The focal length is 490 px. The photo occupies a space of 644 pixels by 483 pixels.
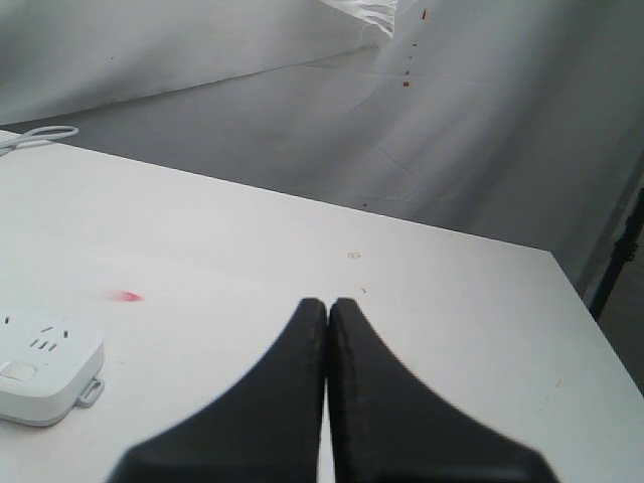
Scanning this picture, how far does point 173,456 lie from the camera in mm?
53

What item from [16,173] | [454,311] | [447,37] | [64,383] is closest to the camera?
[64,383]

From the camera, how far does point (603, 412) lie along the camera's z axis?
16.65 inches

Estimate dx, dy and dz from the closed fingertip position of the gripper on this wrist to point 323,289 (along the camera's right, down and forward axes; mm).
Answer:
(1, 36, 382)

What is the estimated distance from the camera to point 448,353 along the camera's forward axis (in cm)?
45.2

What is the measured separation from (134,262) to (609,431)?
441 millimetres

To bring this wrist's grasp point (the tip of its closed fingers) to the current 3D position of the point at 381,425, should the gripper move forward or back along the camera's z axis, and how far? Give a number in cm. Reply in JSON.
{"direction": "back", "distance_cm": 5.6}

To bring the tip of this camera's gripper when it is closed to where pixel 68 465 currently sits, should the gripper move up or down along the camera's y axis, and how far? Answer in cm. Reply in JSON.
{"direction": "down", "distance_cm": 10.9}

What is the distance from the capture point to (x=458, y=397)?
0.406 meters

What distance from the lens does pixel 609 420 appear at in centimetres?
41.6

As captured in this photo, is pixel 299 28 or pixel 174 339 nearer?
pixel 174 339

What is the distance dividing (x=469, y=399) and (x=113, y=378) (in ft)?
0.901

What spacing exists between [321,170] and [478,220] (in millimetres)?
328

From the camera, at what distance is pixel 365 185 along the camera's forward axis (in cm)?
97.9

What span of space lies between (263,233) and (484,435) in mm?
526

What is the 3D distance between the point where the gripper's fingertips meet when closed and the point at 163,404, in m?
0.266

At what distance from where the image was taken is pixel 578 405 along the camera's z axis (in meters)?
0.425

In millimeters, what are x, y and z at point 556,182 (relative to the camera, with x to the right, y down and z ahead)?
(445, -72, 944)

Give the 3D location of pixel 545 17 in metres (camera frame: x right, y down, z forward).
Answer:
(0.371, -0.335, 0.828)

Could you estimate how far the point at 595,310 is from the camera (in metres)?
1.002

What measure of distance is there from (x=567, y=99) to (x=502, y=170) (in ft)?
0.528

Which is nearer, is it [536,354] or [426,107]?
[536,354]

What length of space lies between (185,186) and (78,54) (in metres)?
0.437

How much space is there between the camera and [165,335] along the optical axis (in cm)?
40.3

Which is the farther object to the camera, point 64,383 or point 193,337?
point 193,337

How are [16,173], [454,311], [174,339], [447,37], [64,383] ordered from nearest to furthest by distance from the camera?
1. [64,383]
2. [174,339]
3. [454,311]
4. [16,173]
5. [447,37]

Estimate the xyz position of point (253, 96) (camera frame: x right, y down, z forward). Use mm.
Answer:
(-126, -229, 916)
